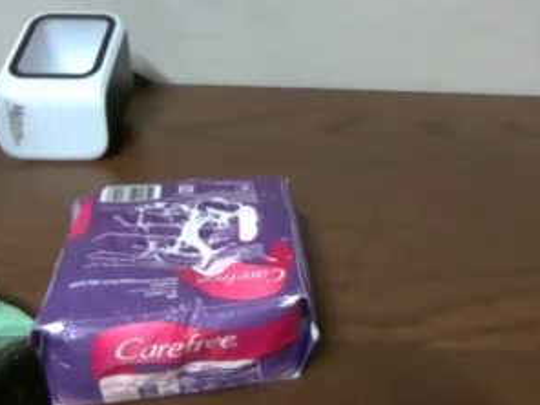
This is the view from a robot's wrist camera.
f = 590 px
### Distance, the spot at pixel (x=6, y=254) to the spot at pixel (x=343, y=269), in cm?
I'd say 21.3 centimeters.

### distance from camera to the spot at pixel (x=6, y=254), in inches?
15.5 inches from the camera.

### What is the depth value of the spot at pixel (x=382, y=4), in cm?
Around 54.7 centimeters.

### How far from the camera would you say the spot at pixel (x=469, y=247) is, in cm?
Estimated at 38.1 centimeters.

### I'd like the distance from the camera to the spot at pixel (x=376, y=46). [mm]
570 millimeters from the camera.

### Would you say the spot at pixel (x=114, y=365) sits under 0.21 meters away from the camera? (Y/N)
N

